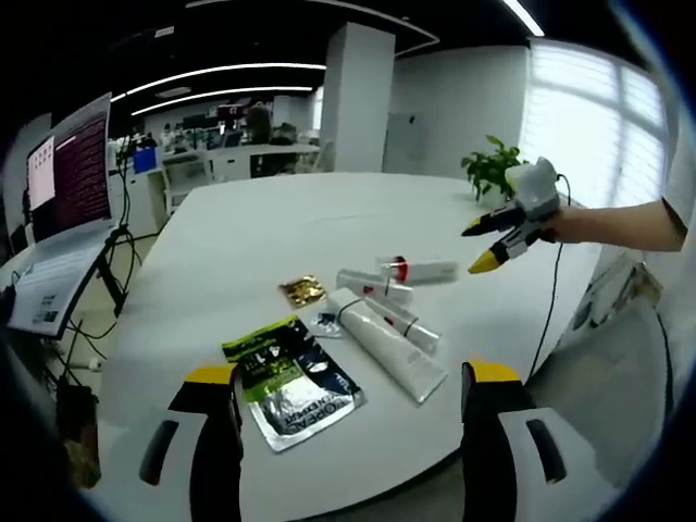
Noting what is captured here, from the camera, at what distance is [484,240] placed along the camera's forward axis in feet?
2.041

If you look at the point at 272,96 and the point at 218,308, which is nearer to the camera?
the point at 218,308

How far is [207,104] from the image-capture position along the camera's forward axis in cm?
384.5

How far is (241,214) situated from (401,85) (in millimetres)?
3893

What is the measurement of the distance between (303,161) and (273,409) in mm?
2918

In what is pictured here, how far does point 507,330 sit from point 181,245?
71.7cm

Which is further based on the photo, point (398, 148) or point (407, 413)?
point (398, 148)

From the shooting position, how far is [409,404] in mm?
220

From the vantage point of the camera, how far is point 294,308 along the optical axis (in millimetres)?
335

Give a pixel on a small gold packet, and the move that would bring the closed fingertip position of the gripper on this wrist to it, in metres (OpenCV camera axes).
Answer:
[305,289], offset (-0.076, -0.004, 0.247)

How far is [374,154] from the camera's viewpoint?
9.924 feet

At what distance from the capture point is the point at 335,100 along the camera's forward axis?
2.421 metres

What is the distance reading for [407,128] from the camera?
3223mm

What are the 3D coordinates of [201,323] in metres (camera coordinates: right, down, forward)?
(-0.224, 0.092, 0.280)

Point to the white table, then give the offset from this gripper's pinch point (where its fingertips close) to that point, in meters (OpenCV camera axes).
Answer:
(271, 234), offset (-0.193, -0.115, 0.403)

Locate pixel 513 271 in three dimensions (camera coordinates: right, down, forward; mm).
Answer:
(409, 25, 486)

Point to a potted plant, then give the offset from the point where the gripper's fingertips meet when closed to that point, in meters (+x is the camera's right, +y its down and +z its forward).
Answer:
(494, 168), offset (0.636, -0.469, 0.712)

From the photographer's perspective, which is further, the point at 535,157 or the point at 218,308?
the point at 535,157

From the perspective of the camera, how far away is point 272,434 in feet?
0.565

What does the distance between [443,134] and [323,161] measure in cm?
188.3

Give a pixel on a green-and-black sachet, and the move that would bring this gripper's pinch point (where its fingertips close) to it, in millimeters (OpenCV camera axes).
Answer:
(289,381), offset (-69, 85, 105)
